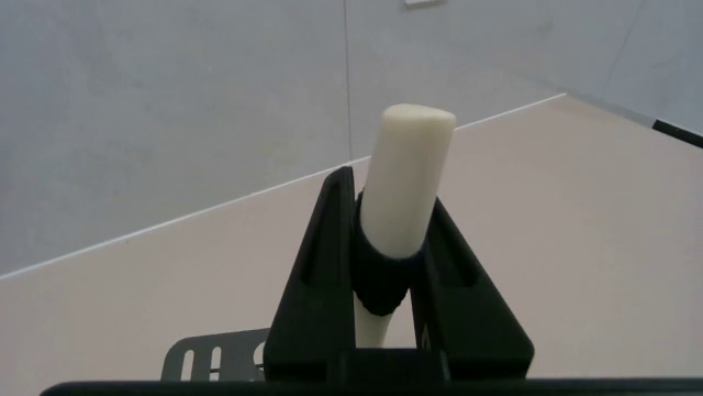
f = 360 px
- proximity winner the utensil at (403, 175) vs the spot at (216, 107): The utensil at (403, 175)
- distance from camera to the spot at (349, 119): 0.589 metres
- farther from camera (the spot at (297, 183) vs the spot at (119, 204)): The spot at (297, 183)
